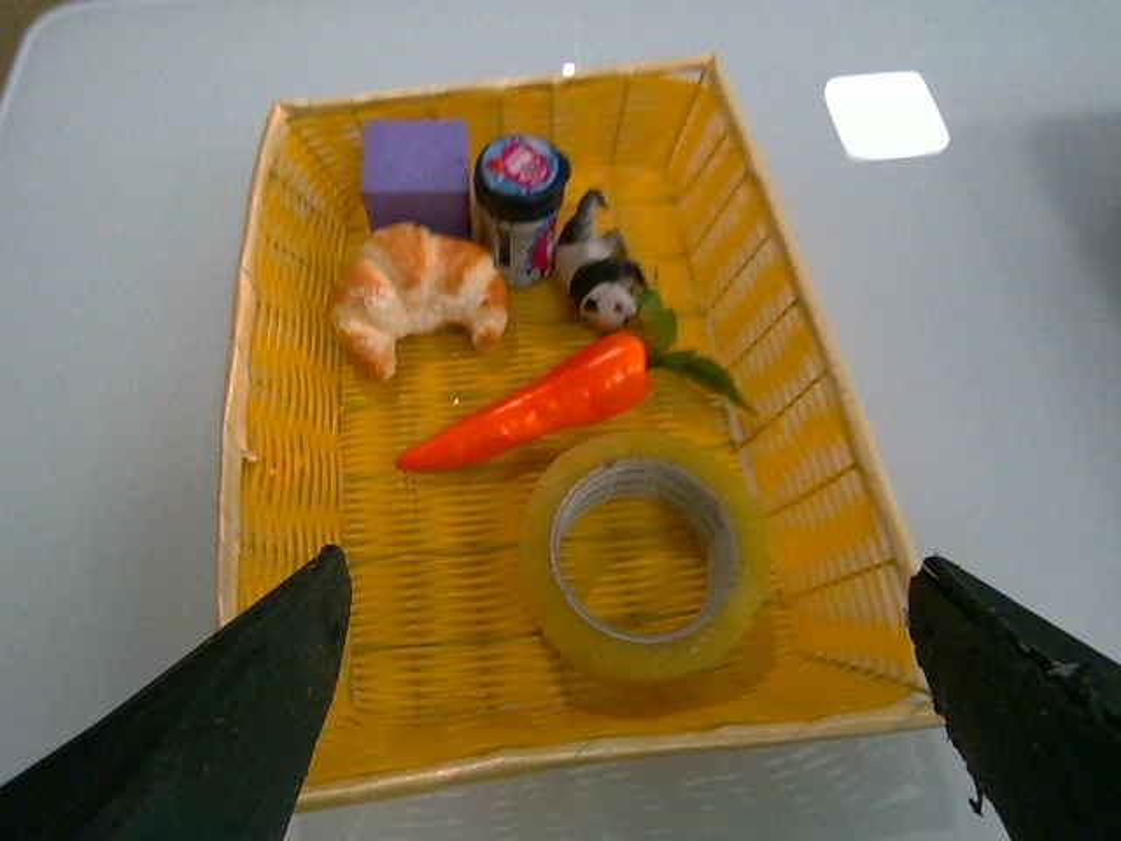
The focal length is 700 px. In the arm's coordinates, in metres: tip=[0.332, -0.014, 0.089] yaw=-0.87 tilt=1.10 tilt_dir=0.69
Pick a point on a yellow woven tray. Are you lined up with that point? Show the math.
Yellow woven tray: pixel (452, 692)
Going straight down, the gripper lands at: (566, 756)
Error right in the image ≈ -0.050 m
Error up in the image ≈ 0.034 m
Image right, in the arm's axes = (cos(yaw), sin(yaw)) = (cos(-0.87), sin(-0.87)) = (0.645, -0.764)
Image up, in the arm's axes = (-sin(yaw), cos(yaw)) = (0.764, 0.645)
Move = error right × image right + error up × image up = -0.050 × (0.645, -0.764) + 0.034 × (0.764, 0.645) = (-0.006, 0.060) m
New position = tip + move = (0.332, -0.014) + (-0.006, 0.060) = (0.326, 0.046) m
Distance to move = √((-0.006)² + 0.060²) = 0.060 m
Lined up (within 0.02 m)? 0.060 ≥ 0.02, so no
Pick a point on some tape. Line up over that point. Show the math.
Tape: pixel (624, 465)
Going straight down, the gripper lands at: (566, 756)
Error right in the image ≈ 0.026 m
Error up in the image ≈ 0.122 m
Image right, in the arm's axes = (cos(yaw), sin(yaw)) = (cos(-0.87), sin(-0.87)) = (0.645, -0.764)
Image up, in the arm's axes = (-sin(yaw), cos(yaw)) = (0.764, 0.645)
Move = error right × image right + error up × image up = 0.026 × (0.645, -0.764) + 0.122 × (0.764, 0.645) = (0.110, 0.059) m
New position = tip + move = (0.332, -0.014) + (0.110, 0.059) = (0.442, 0.045) m
Distance to move = √(0.110² + 0.059²) = 0.125 m
Lined up before moving (within 0.02 m)? 0.125 ≥ 0.02, so no
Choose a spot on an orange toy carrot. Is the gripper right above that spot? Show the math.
Orange toy carrot: pixel (598, 384)
Going straight down, the gripper lands at: (566, 756)
Error right in the image ≈ 0.016 m
Error up in the image ≈ 0.174 m
Image right, in the arm's axes = (cos(yaw), sin(yaw)) = (cos(-0.87), sin(-0.87)) = (0.645, -0.764)
Image up, in the arm's axes = (-sin(yaw), cos(yaw)) = (0.764, 0.645)
Move = error right × image right + error up × image up = 0.016 × (0.645, -0.764) + 0.174 × (0.764, 0.645) = (0.143, 0.100) m
New position = tip + move = (0.332, -0.014) + (0.143, 0.100) = (0.475, 0.086) m
Distance to move = √(0.143² + 0.100²) = 0.174 m
Lined up (within 0.02 m)? 0.174 ≥ 0.02, so no
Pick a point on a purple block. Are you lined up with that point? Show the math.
Purple block: pixel (414, 158)
Going straight down, the gripper lands at: (566, 756)
Error right in the image ≈ -0.086 m
Error up in the image ≈ 0.295 m
Image right, in the arm's axes = (cos(yaw), sin(yaw)) = (cos(-0.87), sin(-0.87)) = (0.645, -0.764)
Image up, in the arm's axes = (-sin(yaw), cos(yaw)) = (0.764, 0.645)
Move = error right × image right + error up × image up = -0.086 × (0.645, -0.764) + 0.295 × (0.764, 0.645) = (0.170, 0.256) m
New position = tip + move = (0.332, -0.014) + (0.170, 0.256) = (0.502, 0.242) m
Distance to move = √(0.170² + 0.256²) = 0.307 m
Lined up (within 0.02 m)? 0.307 ≥ 0.02, so no
